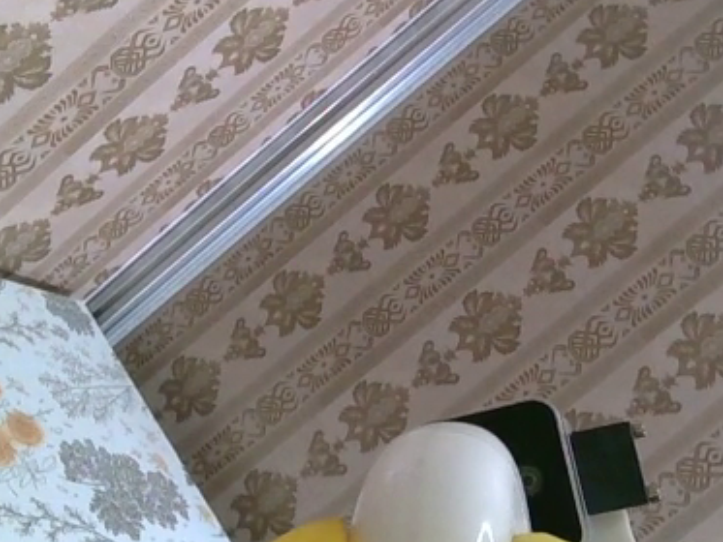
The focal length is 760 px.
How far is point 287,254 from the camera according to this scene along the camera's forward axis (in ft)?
2.523

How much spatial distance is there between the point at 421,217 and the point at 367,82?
0.475 ft

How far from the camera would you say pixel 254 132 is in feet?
2.426

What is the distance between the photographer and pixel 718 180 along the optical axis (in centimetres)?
65.3

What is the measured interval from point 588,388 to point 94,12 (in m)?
0.486

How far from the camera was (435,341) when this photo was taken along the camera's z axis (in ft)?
2.299

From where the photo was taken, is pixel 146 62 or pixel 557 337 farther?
pixel 557 337

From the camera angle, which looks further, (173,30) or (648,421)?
(648,421)

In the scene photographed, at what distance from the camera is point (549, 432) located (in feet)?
0.642

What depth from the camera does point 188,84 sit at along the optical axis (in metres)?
0.642

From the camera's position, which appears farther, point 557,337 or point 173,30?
point 557,337

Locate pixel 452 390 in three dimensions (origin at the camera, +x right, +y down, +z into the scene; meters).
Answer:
(0.084, 0.109, 0.685)

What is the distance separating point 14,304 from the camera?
0.649 m

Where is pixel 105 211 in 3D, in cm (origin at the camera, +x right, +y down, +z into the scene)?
(-23.0, -5.3, 70.6)

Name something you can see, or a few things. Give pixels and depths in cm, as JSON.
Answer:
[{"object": "white charging case", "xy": [440, 517], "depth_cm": 8.4}]

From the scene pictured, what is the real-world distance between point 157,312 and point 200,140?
7.84 inches

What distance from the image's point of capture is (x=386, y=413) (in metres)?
0.699

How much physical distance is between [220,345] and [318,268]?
0.127 metres
